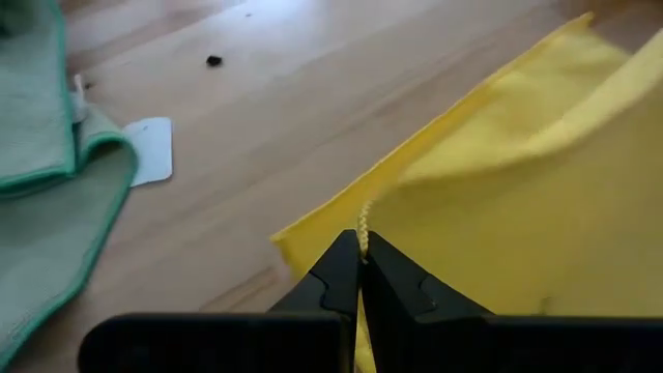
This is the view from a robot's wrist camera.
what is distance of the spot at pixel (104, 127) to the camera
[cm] 21.8 centimetres or so.
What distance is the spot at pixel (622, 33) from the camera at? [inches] It's roughly 10.4 inches from the lens.
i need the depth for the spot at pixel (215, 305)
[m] 0.190 metres or so.
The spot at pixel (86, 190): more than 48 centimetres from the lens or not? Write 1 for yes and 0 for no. 0
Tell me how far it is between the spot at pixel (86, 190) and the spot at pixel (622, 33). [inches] roughly 16.2 inches
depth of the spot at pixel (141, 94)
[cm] About 25.0 centimetres from the camera.
